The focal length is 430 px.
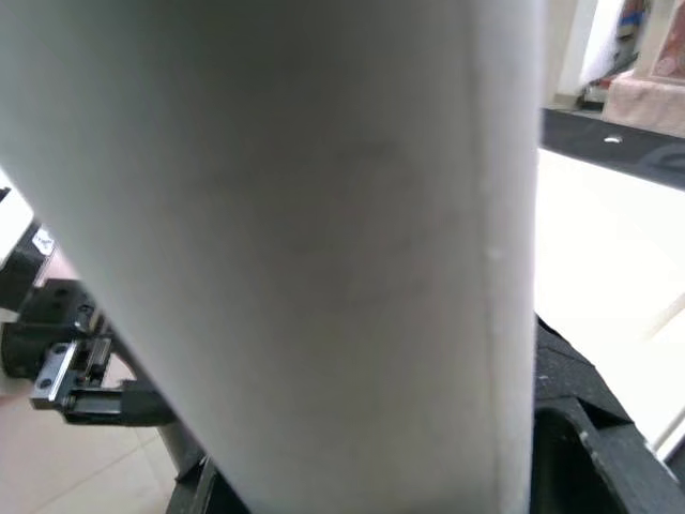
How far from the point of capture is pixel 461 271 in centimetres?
5.0

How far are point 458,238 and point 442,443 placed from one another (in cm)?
3.0

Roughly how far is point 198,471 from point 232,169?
0.05 meters

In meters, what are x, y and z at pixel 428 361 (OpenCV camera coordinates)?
(0.011, 0.013, 0.053)

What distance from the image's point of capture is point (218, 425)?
0.198ft

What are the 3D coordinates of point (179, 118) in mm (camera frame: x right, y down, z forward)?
(-15, -12, 40)

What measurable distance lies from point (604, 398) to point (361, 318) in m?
0.04

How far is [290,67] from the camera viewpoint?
39mm

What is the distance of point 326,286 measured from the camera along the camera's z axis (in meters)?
0.05

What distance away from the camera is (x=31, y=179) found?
0.157ft

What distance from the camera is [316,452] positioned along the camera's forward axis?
5.9 centimetres

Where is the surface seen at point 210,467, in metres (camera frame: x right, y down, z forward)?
(-0.020, 0.034, 0.067)

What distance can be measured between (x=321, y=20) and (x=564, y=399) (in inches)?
2.42

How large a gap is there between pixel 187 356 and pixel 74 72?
33 mm

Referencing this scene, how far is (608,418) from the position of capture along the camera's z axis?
64mm

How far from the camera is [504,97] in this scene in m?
0.04

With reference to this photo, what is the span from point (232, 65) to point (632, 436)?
0.232 feet

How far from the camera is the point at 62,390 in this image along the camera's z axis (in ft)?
0.66
